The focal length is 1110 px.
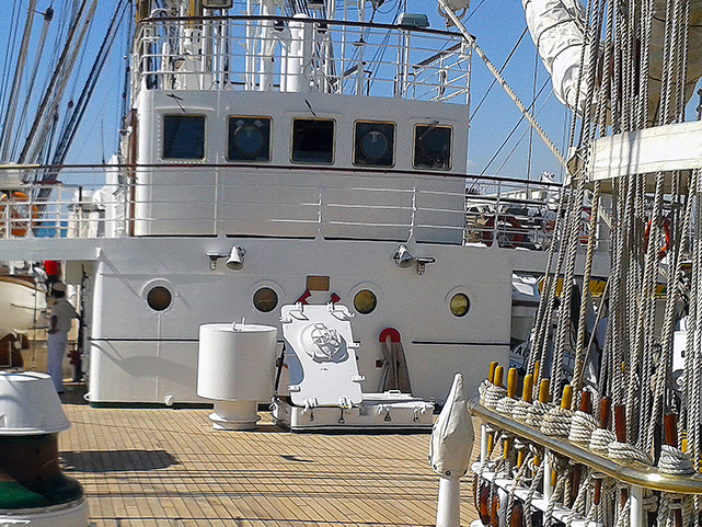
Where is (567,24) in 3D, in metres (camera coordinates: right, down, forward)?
(2.19, -2.42, 11.53)

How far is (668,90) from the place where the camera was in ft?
15.9

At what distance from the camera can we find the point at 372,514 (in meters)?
7.79

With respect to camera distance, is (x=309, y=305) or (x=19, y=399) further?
(x=309, y=305)

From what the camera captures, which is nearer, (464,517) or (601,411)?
(601,411)

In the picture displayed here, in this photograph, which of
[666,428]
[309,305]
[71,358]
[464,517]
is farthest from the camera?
[71,358]

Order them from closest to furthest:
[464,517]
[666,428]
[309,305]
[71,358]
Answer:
[666,428]
[464,517]
[309,305]
[71,358]

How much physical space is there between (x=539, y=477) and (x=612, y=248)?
113cm

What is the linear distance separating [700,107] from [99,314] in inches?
373

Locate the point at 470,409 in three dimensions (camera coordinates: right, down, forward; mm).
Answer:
(658, 806, 6140)

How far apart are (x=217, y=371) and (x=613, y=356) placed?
23.4ft

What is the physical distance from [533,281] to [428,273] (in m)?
3.10

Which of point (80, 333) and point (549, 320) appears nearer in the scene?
point (549, 320)

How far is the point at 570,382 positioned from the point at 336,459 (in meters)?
5.11

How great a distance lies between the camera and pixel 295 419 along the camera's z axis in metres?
11.9

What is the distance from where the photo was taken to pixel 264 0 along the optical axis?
1654 cm

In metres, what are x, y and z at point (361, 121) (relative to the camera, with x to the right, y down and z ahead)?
(0.14, -1.85, 14.62)

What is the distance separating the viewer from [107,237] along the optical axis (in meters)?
13.5

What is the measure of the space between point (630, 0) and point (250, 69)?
9854mm

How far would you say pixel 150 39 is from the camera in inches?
590

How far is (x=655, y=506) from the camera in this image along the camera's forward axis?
432 centimetres

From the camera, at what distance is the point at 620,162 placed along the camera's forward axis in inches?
187

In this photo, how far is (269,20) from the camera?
1364 cm
